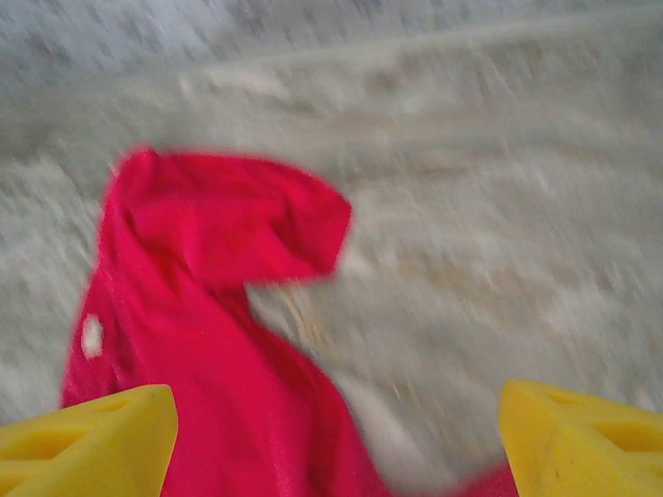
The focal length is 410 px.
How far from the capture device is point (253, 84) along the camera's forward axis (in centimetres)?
39.8

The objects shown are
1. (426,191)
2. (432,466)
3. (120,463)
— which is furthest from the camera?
(426,191)

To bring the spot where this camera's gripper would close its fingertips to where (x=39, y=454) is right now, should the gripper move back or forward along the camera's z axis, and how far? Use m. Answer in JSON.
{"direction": "back", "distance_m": 0.021}

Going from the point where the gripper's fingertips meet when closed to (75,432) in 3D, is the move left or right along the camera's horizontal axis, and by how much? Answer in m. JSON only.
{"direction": "left", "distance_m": 0.047}

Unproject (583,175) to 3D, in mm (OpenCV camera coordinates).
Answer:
(193, -56, 308)

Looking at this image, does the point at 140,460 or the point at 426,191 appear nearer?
the point at 140,460

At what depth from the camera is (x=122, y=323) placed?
1.179 ft

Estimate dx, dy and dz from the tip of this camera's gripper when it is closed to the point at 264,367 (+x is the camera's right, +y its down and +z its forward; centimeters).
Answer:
(-5.3, 5.5, 21.7)

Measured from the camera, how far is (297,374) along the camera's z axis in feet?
1.028

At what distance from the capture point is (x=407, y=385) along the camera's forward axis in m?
0.307

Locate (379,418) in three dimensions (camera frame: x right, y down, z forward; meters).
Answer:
(0.036, 0.129, 0.307)

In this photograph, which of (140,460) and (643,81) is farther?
(643,81)

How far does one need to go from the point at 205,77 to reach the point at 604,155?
1.218ft

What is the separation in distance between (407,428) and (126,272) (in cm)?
27.1

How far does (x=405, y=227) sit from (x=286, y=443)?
0.189 meters

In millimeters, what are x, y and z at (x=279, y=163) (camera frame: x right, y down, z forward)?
(-49, -78, 369)

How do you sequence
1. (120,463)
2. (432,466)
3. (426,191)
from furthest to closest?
(426,191) → (432,466) → (120,463)

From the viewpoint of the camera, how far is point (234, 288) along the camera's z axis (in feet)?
1.119

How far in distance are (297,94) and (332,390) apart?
269 millimetres

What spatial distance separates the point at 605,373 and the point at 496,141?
0.624 feet

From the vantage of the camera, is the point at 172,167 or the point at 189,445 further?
the point at 172,167

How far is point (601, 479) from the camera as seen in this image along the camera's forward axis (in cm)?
6.0

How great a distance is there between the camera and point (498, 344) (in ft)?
0.978

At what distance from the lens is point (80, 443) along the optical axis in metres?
0.066

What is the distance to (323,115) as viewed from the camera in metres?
0.372

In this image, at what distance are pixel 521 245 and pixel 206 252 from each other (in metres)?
0.253

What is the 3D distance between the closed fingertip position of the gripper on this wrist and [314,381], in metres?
0.232
